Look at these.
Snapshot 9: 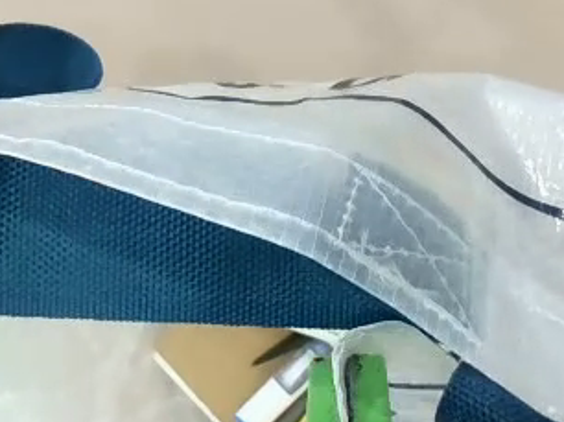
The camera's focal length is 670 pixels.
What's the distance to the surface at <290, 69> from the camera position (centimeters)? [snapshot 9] 40.6 centimeters
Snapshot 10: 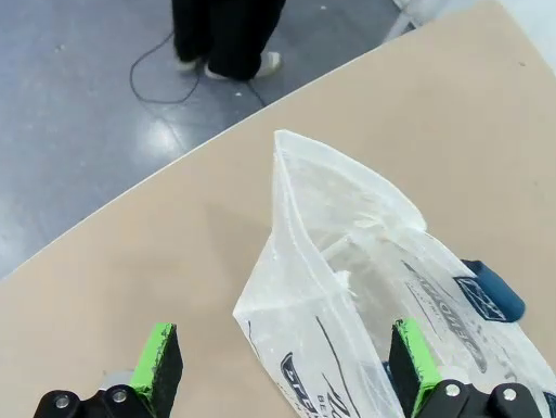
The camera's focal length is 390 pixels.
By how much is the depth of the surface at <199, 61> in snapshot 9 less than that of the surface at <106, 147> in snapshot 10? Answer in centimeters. 83.2 centimeters
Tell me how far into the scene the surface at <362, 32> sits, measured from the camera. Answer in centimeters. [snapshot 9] 39.6 centimeters
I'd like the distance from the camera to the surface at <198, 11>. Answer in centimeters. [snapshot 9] 42.3 centimeters
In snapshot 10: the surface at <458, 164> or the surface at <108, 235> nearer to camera the surface at <108, 235>
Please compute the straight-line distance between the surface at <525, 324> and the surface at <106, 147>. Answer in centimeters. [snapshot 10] 128.1 centimeters
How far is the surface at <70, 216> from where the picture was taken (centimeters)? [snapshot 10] 119.4 centimeters
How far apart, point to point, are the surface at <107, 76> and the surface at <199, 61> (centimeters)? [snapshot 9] 6.7 centimeters
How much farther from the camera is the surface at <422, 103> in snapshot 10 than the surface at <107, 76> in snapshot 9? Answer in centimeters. 7.7 centimeters
